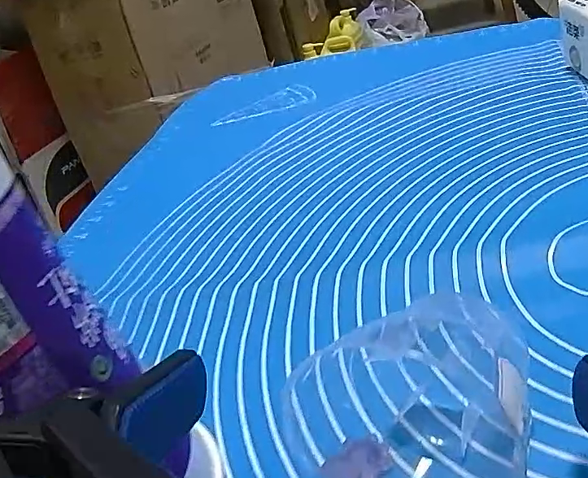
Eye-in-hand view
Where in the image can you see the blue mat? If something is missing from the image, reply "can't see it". [555, 188]
